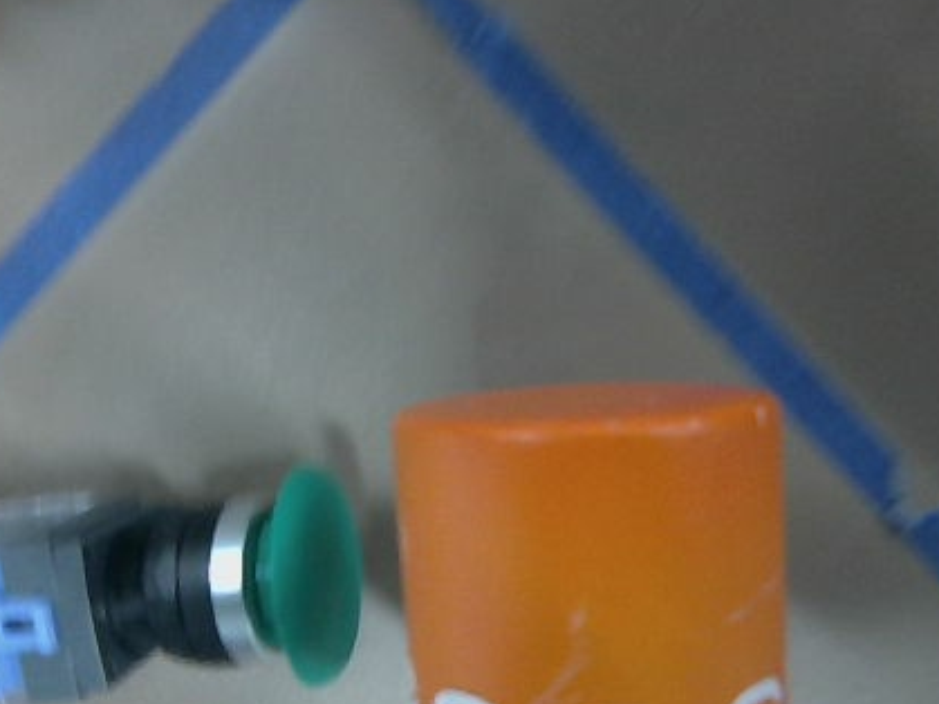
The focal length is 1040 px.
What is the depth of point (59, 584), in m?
0.19
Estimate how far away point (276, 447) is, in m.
0.21
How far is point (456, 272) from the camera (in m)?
0.21
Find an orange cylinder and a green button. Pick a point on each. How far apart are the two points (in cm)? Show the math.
Orange cylinder: pixel (583, 649), depth ≈ 10.4 cm
Green button: pixel (126, 595), depth ≈ 19.3 cm
Difference in the image plane ≈ 8.0 cm
Depth difference = 19.3 - 10.4 = 8.9 cm
Straight-line distance = sqrt(difference in the image plane^2 + depth difference^2) = sqrt(8.0^2 + 8.9^2) = 12.0 cm
